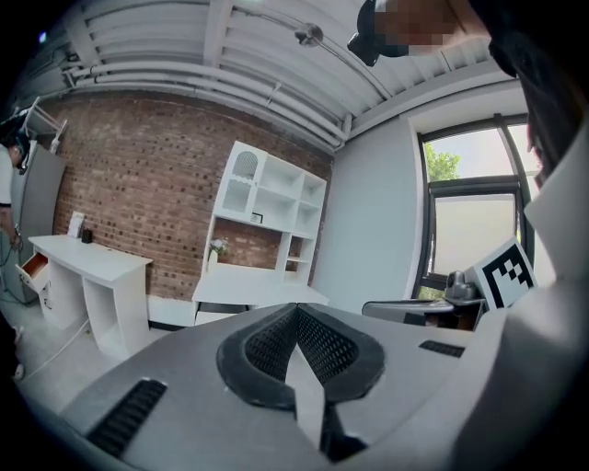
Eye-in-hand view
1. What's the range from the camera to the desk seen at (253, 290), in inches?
38.5 inches
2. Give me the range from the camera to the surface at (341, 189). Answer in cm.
163.3 centimeters
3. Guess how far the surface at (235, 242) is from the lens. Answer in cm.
131.4 centimeters
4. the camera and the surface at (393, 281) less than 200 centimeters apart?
Yes
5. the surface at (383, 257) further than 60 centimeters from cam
Yes
